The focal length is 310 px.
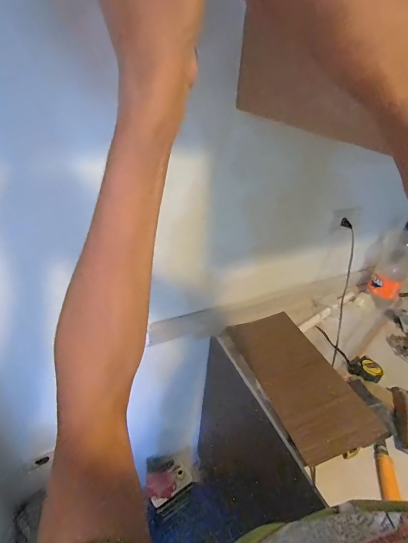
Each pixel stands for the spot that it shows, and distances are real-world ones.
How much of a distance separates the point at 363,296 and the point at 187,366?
749 millimetres

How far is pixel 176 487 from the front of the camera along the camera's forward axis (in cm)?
119.3

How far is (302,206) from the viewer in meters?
0.923

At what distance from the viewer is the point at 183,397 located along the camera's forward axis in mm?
1320

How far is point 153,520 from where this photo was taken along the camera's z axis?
3.764ft

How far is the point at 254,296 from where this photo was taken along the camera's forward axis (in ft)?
3.346

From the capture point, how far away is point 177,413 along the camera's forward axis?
1.307 meters

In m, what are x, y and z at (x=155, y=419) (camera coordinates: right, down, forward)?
(-0.196, 0.603, 1.258)

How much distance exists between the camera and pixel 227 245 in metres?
0.964

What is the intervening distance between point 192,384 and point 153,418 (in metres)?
0.205

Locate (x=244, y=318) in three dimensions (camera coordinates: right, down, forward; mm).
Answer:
(133, 156, 1017)

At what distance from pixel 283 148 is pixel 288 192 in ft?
0.423

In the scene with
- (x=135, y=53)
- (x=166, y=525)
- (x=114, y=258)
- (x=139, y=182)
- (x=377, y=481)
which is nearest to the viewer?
(x=135, y=53)

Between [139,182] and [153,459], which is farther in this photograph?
[153,459]

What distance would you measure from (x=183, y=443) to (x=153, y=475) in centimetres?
15.7

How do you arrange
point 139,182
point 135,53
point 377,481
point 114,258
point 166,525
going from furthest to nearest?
point 166,525, point 377,481, point 114,258, point 139,182, point 135,53

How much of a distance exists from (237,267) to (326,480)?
0.587 meters

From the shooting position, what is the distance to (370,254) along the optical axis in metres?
1.097

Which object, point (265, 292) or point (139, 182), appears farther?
point (265, 292)

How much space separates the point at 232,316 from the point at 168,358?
443 mm

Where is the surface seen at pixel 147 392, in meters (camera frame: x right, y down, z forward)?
(-0.231, 0.498, 1.268)

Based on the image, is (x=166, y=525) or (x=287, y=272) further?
(x=166, y=525)

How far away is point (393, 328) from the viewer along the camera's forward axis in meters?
1.022
